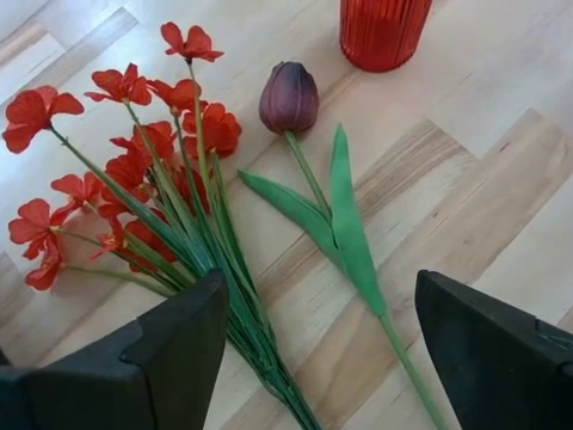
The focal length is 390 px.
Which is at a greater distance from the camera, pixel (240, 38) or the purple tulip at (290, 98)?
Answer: pixel (240, 38)
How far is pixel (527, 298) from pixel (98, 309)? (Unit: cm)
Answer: 24.3
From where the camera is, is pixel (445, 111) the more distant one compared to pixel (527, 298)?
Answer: Yep
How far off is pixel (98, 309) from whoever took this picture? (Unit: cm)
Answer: 22.7
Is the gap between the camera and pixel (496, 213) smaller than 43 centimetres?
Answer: Yep
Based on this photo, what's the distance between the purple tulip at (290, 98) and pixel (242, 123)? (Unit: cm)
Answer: 4.3
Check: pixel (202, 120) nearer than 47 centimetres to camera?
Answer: Yep
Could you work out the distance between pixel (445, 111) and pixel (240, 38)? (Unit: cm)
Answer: 14.7
